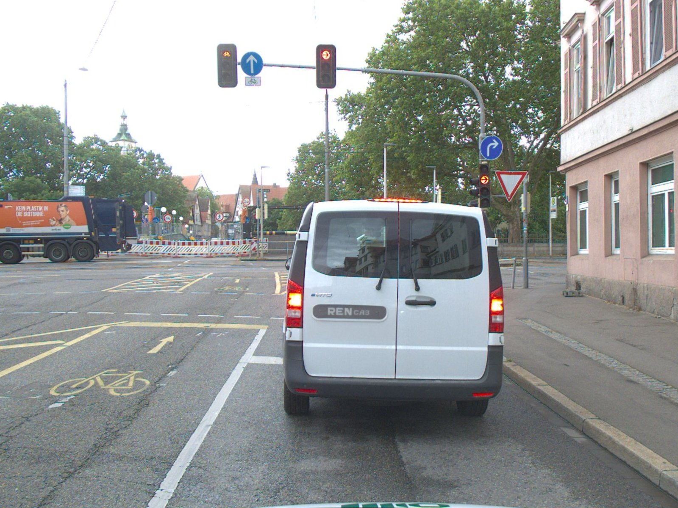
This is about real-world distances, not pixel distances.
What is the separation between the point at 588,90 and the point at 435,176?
3178 centimetres

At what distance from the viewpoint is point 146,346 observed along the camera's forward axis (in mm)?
9782

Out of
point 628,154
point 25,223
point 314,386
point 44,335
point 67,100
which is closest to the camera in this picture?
point 314,386

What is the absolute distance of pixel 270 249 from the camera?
48.0 meters

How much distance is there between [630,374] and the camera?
310 inches

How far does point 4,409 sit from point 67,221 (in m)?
35.2

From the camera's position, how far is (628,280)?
48.1 ft

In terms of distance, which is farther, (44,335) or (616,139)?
(616,139)

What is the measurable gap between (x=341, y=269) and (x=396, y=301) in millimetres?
506

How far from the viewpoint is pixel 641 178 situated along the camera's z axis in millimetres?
13884

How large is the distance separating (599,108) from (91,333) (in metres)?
12.3

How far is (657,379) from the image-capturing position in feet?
25.4

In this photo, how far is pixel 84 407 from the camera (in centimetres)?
638

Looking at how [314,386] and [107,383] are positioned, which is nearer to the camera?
[314,386]

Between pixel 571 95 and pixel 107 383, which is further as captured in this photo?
pixel 571 95

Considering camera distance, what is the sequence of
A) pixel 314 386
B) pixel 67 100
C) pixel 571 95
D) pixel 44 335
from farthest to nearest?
pixel 67 100
pixel 571 95
pixel 44 335
pixel 314 386

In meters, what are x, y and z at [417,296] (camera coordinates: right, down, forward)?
(0.62, 0.32, 5.42)

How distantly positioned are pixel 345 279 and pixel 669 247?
990 centimetres

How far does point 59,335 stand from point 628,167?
11660 millimetres

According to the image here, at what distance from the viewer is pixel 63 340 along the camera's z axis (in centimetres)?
1024

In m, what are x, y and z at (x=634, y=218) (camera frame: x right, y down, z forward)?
(6.26, -0.72, 14.29)

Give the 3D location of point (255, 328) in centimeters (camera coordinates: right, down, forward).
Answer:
(-142, 122, 1171)

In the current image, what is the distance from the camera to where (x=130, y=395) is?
6876 millimetres
